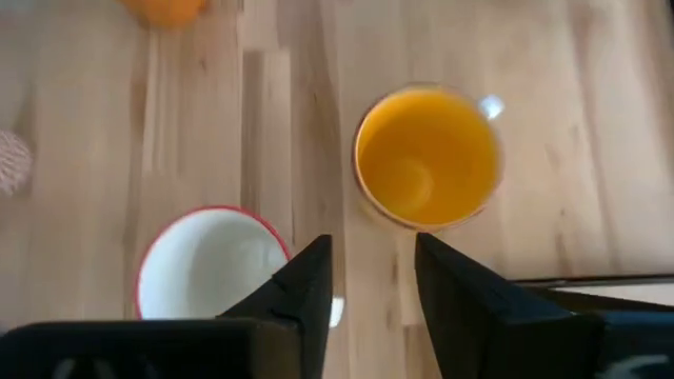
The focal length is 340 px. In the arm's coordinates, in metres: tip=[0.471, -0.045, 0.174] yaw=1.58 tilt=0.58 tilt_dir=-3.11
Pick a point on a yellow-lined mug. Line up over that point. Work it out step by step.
Yellow-lined mug: pixel (427, 145)
Where the gripper would land: (359, 258)
Gap right in the image ≈ 0.051 m
Gap up in the image ≈ 0.084 m
Image right, in the arm's axes = (cos(yaw), sin(yaw)) = (cos(1.58), sin(1.58)) = (-0.009, 1.000)
Image up, in the arm's axes = (-sin(yaw), cos(yaw)) = (-1.000, -0.009)
Move = gap right × image right + gap up × image up = 0.051 × (-0.009, 1.000) + 0.084 × (-1.000, -0.009) = (-0.084, 0.050) m
Target = tip + move = (0.471, -0.045) + (-0.084, 0.050) = (0.387, 0.005) m
Distance to move = √((-0.084)² + 0.050²) = 0.098 m
Lined up already (within 0.02 m)? 0.098 ≥ 0.02, so no
